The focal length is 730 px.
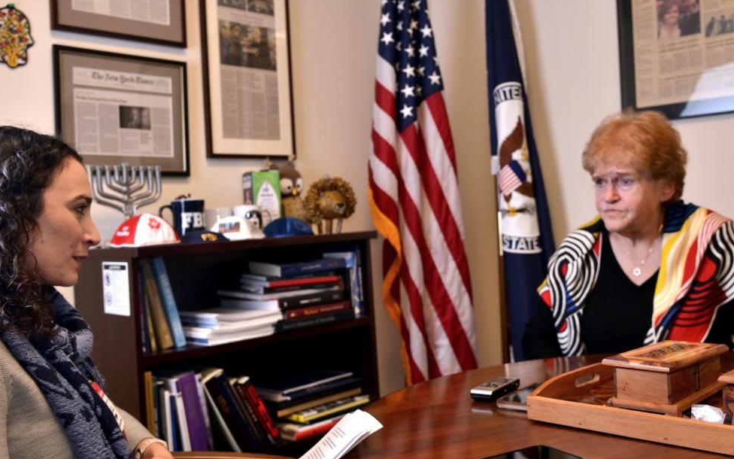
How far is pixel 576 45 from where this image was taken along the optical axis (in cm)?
288

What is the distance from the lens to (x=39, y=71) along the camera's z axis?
2.12 m

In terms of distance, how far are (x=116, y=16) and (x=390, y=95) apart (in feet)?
3.50

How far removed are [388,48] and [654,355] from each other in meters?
1.94

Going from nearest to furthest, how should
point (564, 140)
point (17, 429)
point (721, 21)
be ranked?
point (17, 429)
point (721, 21)
point (564, 140)

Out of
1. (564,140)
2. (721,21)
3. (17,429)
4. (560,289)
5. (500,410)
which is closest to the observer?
(17,429)

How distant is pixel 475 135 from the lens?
3.24 m

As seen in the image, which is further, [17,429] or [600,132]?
[600,132]

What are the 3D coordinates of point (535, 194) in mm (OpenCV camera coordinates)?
(659, -137, 2866)

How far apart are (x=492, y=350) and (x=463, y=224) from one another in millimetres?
578

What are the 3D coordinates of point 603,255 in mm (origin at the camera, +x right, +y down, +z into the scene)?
(661, 72, 2040)

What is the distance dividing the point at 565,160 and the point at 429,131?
1.83ft

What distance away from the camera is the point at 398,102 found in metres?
2.92

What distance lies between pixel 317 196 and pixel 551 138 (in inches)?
41.8

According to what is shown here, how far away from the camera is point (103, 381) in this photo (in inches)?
52.0

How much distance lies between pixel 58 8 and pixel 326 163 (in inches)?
44.2

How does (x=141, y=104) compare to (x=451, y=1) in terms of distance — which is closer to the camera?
(x=141, y=104)

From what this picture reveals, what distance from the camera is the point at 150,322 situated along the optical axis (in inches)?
77.4

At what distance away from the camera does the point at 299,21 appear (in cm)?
285

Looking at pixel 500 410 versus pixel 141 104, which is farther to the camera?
pixel 141 104

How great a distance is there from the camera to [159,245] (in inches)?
74.5

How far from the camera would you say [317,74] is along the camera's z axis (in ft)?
9.51

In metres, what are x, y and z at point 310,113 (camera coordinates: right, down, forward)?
(-0.22, -0.45, 2.87)
